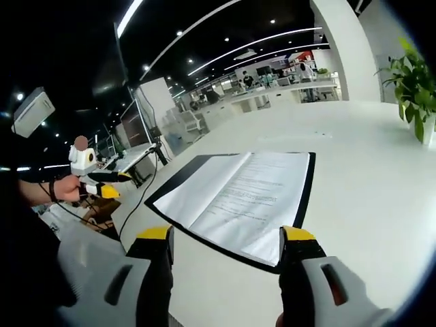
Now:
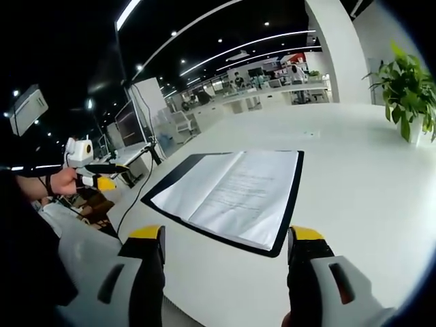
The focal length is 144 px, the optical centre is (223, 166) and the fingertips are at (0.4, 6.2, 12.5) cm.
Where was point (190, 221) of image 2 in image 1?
[191, 229]
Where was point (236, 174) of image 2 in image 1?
[242, 178]
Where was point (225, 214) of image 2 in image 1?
[228, 224]
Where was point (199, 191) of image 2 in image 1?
[202, 196]
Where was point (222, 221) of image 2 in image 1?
[225, 231]
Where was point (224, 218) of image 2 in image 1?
[227, 228]
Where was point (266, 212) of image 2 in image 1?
[273, 223]
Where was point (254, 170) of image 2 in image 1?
[262, 174]
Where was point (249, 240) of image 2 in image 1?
[253, 255]
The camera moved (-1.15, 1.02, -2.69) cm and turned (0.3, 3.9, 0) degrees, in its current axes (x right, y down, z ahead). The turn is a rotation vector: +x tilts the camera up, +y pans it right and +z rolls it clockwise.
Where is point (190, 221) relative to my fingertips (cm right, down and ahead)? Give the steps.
In image 1: (191, 229)
Lens distortion: small
Corrected for the turn = (191, 229) rotated by (-0.3, -3.9, 0) degrees = (180, 231)
Disparity in x = 180 - 190 = -10 px
Pixels from centre = 180 - 223 = -43 px
Depth = (focal length * move right - pixels from centre * move ahead) / disparity = (144 * (-1.15) - (-43) * (-2.69)) / (-10) = (-165.6 - 115.67) / (-10) = -281.27 / (-10) = 28.1 cm
Right of the camera: about -6.9 cm
Down from the camera: about 11.4 cm
Offset = (right, down, depth) - fingertips = (-6.9, 11.4, 28.1) - (0.4, 6.2, 12.5) = (-7.3, 5.2, 15.6) cm
Between the fingers? no
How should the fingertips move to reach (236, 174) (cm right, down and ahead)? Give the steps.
In image 1: (242, 178)
Lens distortion: small
Corrected for the turn = (242, 178) rotated by (-0.3, -3.9, 0) degrees = (232, 179)
Disparity in y = 179 - 174 = 5 px, too small to triangulate
Estimated depth: about 38.6 cm
Right of the camera = (x - centre x) * depth / focal length = (236 - 223) * 38.6 / 144 = 3.5 cm
Down from the camera = (y - centre y) * depth / focal length = (174 - 166) * 38.6 / 144 = 2.1 cm
Offset = (right, down, depth) - fingertips = (3.5, 2.1, 38.6) - (0.4, 6.2, 12.5) = (3.1, -4.1, 26.1) cm
Between the fingers? no
